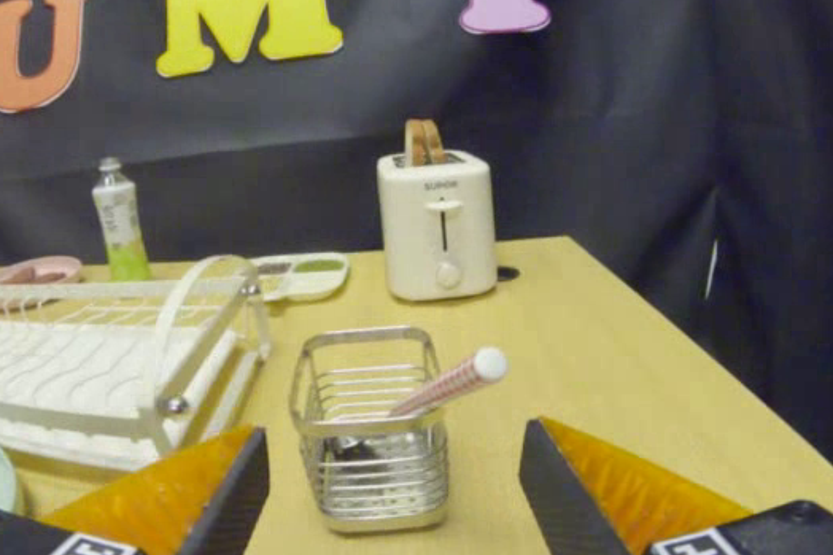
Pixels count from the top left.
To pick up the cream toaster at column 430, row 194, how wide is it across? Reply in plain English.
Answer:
About 109 millimeters, judging by the image.
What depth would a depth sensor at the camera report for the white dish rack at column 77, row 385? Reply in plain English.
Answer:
Around 376 millimeters.
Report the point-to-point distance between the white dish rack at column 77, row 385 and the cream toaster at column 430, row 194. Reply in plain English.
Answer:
Roughly 394 millimeters.
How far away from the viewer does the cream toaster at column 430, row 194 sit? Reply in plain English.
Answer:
485 millimeters.
